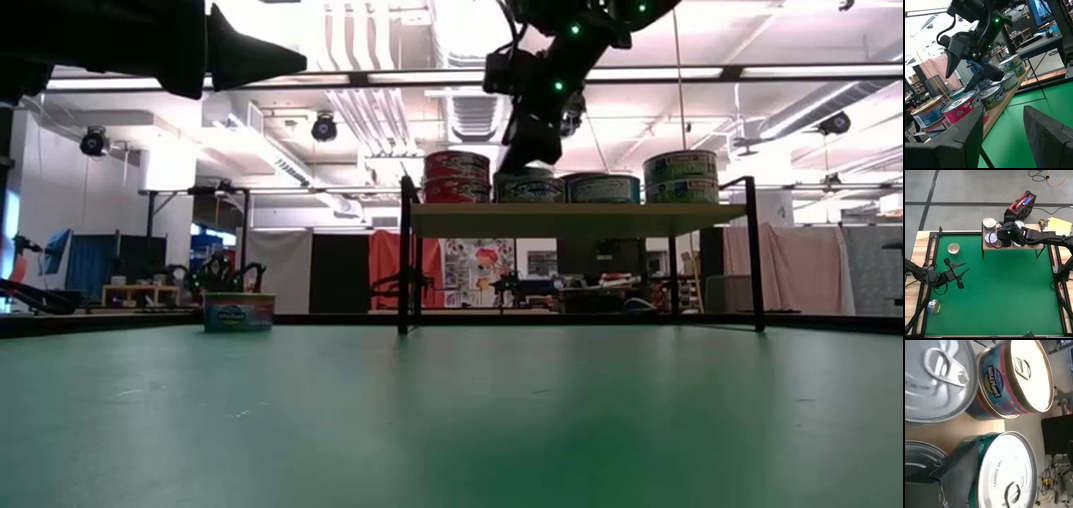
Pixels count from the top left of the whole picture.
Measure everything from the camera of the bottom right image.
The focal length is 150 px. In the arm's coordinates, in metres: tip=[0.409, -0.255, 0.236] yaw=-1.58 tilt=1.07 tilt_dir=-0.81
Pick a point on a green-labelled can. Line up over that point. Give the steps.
Green-labelled can: pixel (1004, 475)
Going straight down, the gripper lands at: (994, 451)
Error right in the image: about 0.045 m
Error up in the image: about -0.020 m
Image right, in the arm's axes = (cos(yaw), sin(yaw)) = (cos(-1.58), sin(-1.58)) = (-0.009, -1.000)
Image up, in the arm's axes = (-sin(yaw), cos(yaw)) = (1.000, -0.009)
Move = error right * image right + error up * image up = 0.045 * (-0.009, -1.000) + (-0.020) * (1.000, -0.009) = (-0.020, -0.045) m
New position = tip + move = (0.409, -0.255) + (-0.020, -0.045) = (0.389, -0.300) m
Distance to move = sqrt((-0.020)^2 + (-0.045)^2) = 0.049 m
Already lined up (within 0.02 m)? 0.049 >= 0.02, so no
